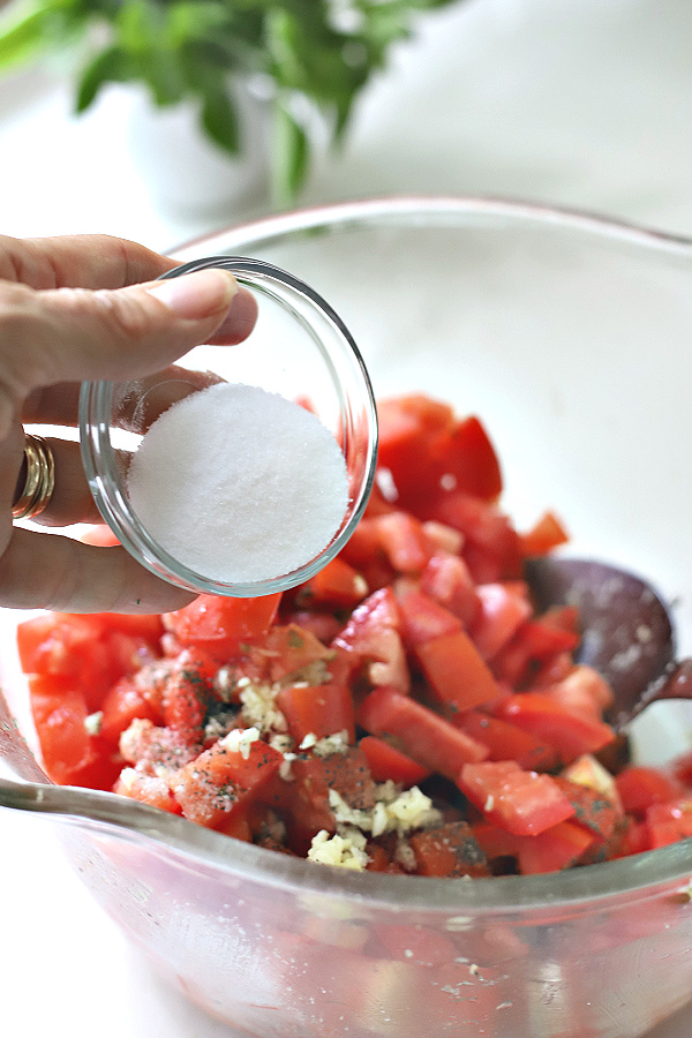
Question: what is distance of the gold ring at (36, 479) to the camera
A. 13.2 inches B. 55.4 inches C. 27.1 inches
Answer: A.

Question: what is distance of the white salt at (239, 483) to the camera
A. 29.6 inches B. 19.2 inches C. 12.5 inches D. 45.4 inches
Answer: C.

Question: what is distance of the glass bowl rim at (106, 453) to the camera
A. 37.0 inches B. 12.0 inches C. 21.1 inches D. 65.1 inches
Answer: B.

